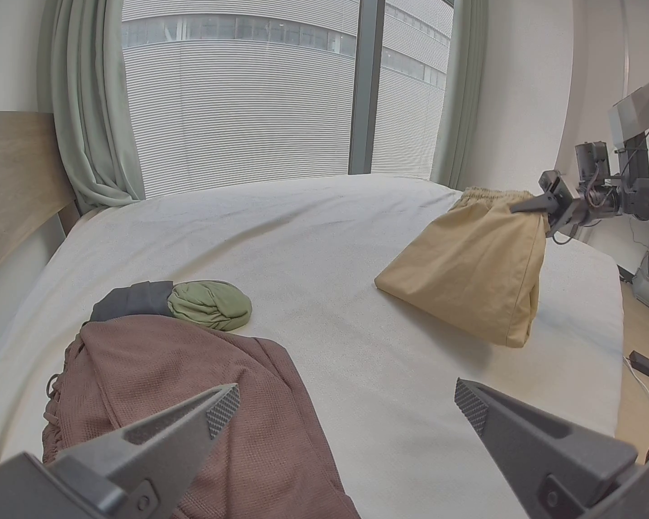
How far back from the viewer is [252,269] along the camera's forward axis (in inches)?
18.01

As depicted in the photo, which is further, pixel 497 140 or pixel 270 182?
pixel 497 140

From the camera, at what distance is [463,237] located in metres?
0.316

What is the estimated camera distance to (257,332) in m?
0.324

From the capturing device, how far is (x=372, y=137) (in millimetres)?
1416

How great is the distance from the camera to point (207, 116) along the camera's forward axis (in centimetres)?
99.9

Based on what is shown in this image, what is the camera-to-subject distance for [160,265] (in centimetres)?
44.9

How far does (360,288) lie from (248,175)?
1093 mm

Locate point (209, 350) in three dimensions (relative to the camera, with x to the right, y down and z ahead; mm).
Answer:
(-138, 106, 252)

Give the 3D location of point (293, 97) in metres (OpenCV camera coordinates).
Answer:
(-0.188, -0.913, 1.174)

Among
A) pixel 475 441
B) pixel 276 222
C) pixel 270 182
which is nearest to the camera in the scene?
pixel 475 441

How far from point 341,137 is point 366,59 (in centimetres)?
52.9

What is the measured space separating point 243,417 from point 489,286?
1.047 feet

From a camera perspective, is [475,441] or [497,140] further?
[497,140]

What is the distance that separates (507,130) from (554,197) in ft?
6.232

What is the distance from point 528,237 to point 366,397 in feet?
0.960

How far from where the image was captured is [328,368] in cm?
27.8

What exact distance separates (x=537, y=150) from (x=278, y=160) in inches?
75.44

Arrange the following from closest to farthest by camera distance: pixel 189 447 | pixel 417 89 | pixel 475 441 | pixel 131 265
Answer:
pixel 189 447 → pixel 475 441 → pixel 131 265 → pixel 417 89

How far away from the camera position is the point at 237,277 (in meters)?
0.434

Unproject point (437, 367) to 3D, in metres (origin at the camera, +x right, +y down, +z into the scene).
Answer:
(0.150, 0.145, 0.275)

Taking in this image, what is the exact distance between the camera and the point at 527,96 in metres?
1.200

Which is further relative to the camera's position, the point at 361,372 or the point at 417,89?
the point at 417,89
